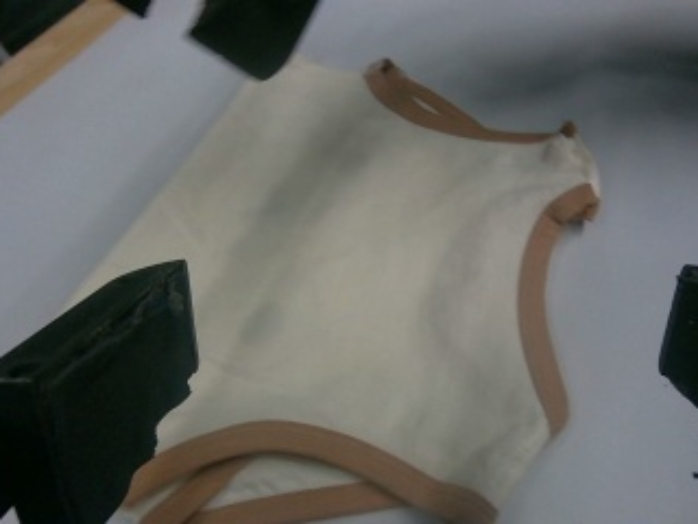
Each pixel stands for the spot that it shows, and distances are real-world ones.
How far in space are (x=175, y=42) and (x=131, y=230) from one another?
19.7cm

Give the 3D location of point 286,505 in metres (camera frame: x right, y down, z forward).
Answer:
(-0.023, 0.092, 0.181)

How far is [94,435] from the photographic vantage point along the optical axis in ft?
0.210

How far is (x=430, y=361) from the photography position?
0.671 feet

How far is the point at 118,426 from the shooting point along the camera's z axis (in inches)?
2.70

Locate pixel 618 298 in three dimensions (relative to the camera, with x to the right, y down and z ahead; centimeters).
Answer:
(12.4, 1.7, 20.8)

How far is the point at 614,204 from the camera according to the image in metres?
0.238

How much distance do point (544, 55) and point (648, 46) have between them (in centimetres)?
7.1

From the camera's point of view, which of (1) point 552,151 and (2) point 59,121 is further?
(2) point 59,121

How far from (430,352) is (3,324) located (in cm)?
21.6

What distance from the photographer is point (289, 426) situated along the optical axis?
0.642 ft

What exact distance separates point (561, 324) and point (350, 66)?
0.771 feet

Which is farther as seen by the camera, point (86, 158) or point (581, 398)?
point (86, 158)

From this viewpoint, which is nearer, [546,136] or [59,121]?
[546,136]

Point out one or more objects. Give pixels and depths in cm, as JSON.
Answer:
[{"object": "cream garment", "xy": [358, 295], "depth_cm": 22.9}]

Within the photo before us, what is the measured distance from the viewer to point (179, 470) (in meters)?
0.191

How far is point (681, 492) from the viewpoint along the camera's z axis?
162 millimetres

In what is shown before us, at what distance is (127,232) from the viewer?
0.906 feet
